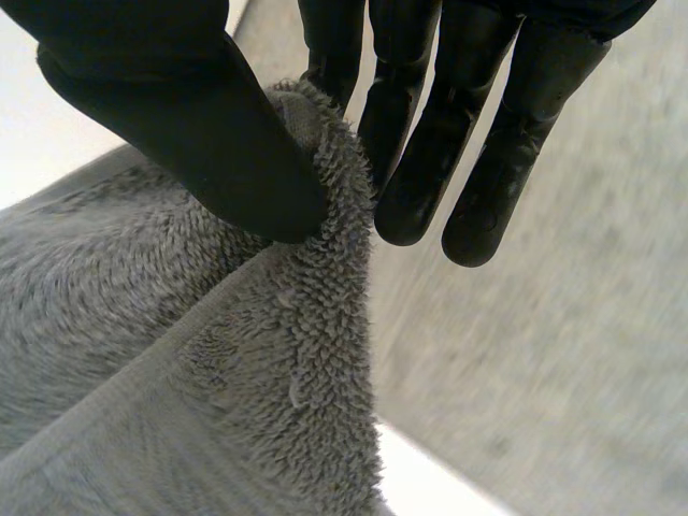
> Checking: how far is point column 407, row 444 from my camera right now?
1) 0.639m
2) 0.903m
1) 0.639m
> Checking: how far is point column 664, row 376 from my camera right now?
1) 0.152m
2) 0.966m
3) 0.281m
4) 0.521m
4) 0.521m
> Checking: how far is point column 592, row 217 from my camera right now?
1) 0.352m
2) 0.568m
2) 0.568m
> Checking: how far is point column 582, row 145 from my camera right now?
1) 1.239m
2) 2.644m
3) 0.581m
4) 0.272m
3) 0.581m
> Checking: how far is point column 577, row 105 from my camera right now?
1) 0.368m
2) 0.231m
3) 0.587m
3) 0.587m
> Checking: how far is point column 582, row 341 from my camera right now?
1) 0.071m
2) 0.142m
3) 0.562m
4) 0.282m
3) 0.562m
